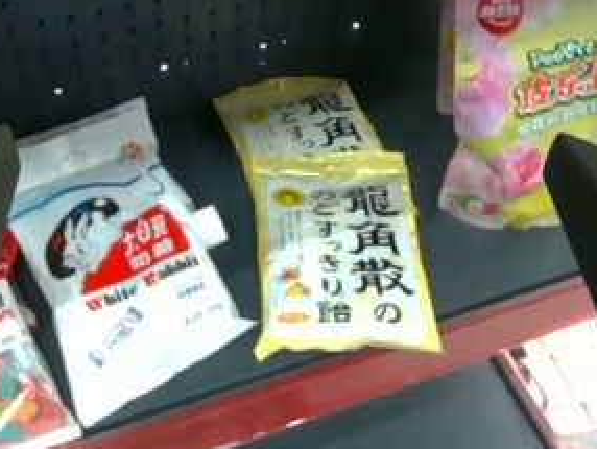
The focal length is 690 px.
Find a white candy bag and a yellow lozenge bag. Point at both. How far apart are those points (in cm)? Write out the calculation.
White candy bag: at (107, 228), depth ≈ 51.2 cm
Yellow lozenge bag: at (341, 245), depth ≈ 53.0 cm
Difference in the image plane ≈ 17.7 cm
Depth difference = 53.0 − 51.2 = 1.8 cm
Distance = √(difference in the image plane² + depth difference²) = √(17.7² + 1.8²) = 17.8 cm
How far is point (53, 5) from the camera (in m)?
0.55
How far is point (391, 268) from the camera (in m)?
0.52
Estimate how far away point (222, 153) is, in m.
0.62
